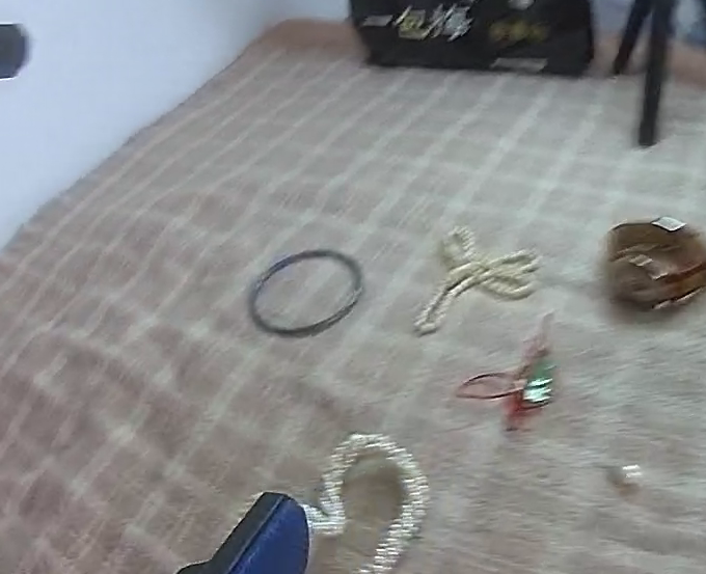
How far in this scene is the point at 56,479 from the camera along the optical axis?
324 mm

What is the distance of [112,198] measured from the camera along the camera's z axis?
0.542 metres

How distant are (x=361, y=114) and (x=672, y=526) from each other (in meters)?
0.434

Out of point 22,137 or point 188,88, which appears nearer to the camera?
point 22,137

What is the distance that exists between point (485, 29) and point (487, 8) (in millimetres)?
20

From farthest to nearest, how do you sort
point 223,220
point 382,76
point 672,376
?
point 382,76 > point 223,220 > point 672,376

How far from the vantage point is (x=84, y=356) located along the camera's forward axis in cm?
39.3

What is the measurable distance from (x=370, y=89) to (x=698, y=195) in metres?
0.333

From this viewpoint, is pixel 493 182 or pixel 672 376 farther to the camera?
pixel 493 182

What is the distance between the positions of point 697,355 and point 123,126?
58.8 centimetres

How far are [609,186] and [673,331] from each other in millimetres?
141

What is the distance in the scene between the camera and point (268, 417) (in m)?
0.320

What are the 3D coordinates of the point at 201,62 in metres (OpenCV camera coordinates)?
(-0.189, -0.255, 0.705)

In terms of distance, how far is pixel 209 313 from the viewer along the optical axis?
39.2 centimetres

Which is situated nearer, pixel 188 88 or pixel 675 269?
pixel 675 269

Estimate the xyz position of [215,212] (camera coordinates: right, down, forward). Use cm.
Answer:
(-10.7, -5.6, 48.0)

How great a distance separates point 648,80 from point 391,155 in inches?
8.15

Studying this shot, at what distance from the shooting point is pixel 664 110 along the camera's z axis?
1.536ft

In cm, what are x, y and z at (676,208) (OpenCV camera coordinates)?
(20.3, -5.3, 36.8)

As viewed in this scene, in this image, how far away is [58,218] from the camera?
0.541 m

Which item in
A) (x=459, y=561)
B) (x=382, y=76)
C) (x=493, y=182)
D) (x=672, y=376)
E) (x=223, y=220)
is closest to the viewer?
(x=459, y=561)

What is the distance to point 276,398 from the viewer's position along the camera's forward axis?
328 millimetres

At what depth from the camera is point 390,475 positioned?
10.84 inches
